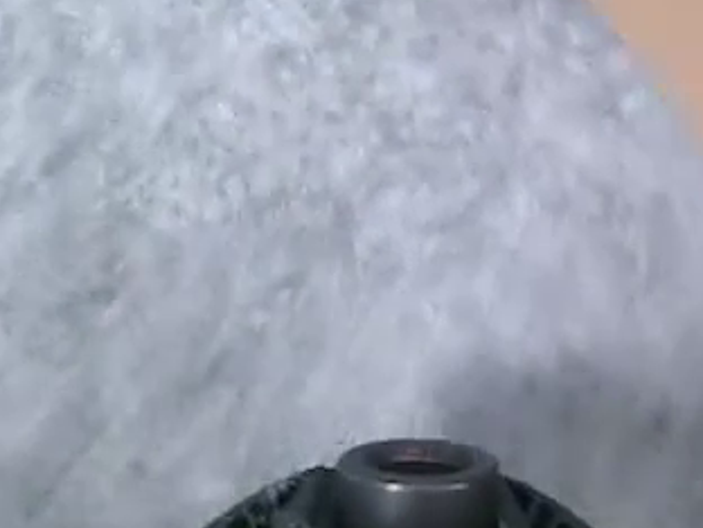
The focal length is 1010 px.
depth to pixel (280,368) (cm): 14.8
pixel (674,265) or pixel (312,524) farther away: pixel (674,265)
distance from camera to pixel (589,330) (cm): 14.6
